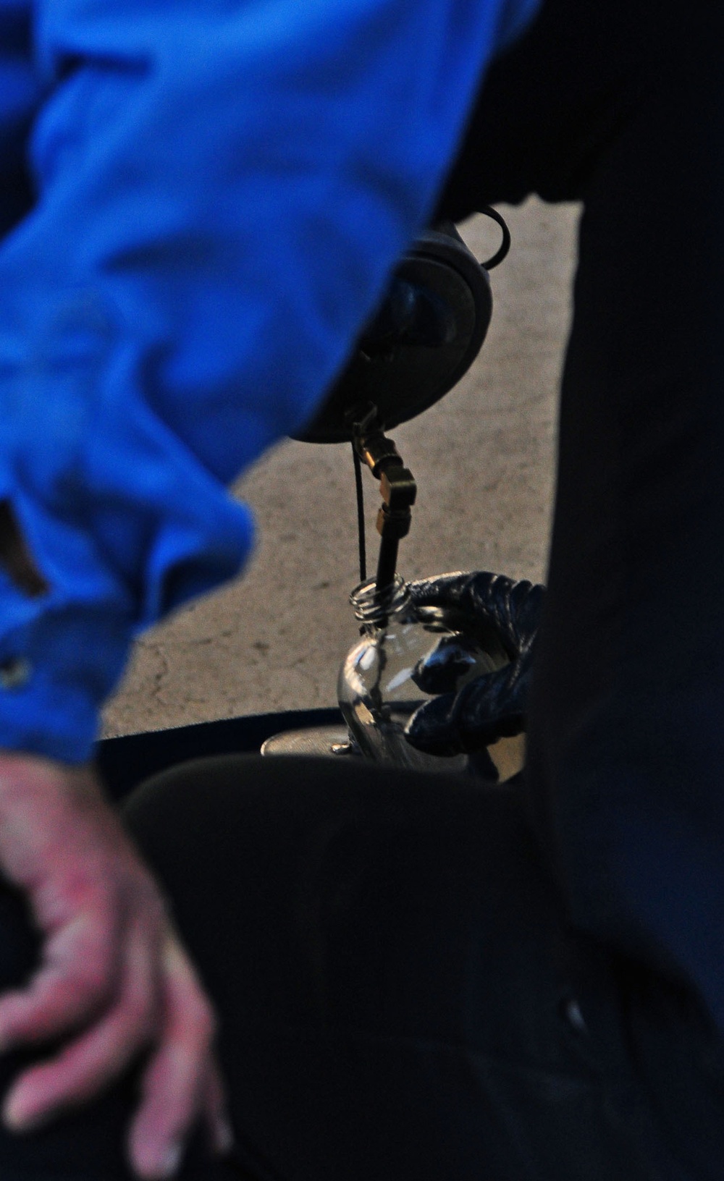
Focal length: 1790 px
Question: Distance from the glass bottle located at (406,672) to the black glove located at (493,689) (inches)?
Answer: 4.4

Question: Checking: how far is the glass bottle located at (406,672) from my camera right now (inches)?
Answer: 42.8

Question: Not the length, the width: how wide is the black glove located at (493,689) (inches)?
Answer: 4.1

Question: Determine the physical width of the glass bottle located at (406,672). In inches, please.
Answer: 3.8

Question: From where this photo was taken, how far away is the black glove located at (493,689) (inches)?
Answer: 38.8

